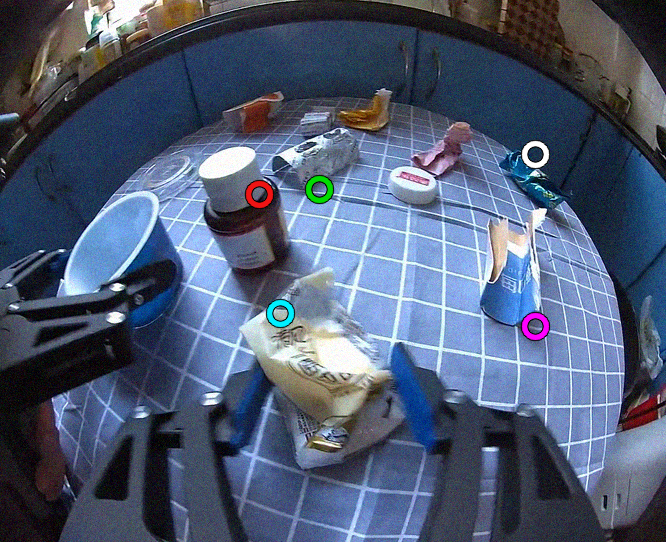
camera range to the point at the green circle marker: 20.0 cm.
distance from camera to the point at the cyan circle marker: 10.2 cm.
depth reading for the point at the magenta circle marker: 13.2 cm.
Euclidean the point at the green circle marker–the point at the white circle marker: 71.7 cm.
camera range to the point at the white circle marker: 48.9 cm.
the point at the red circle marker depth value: 11.8 cm.
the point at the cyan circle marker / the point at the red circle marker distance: 6.1 cm.
